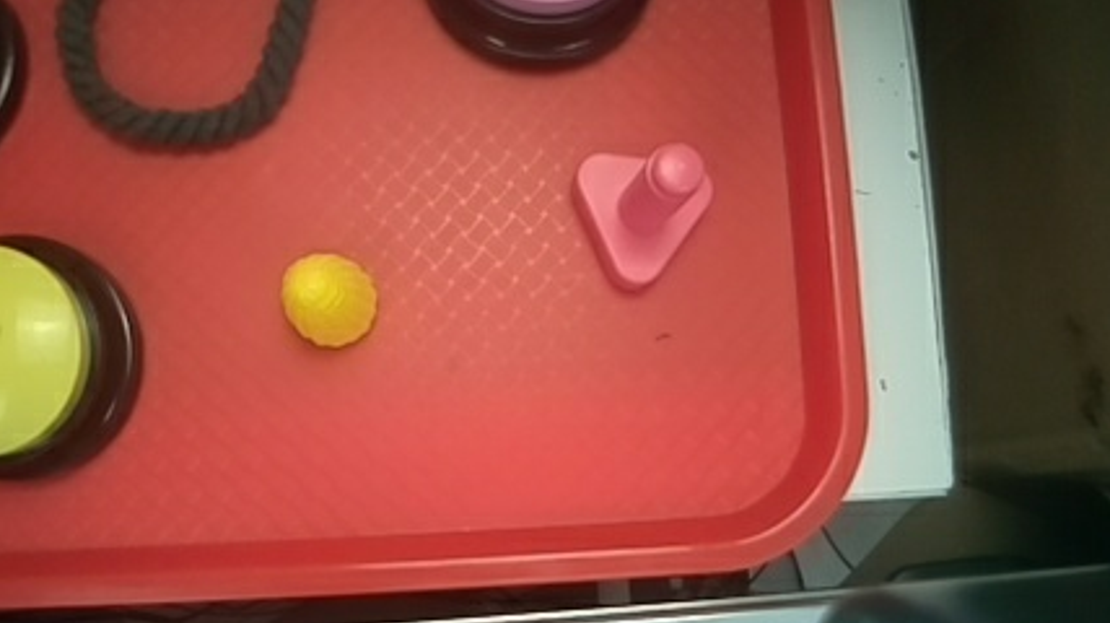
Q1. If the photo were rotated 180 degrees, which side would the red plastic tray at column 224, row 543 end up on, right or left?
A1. right

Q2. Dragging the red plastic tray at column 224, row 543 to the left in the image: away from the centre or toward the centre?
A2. away from the centre

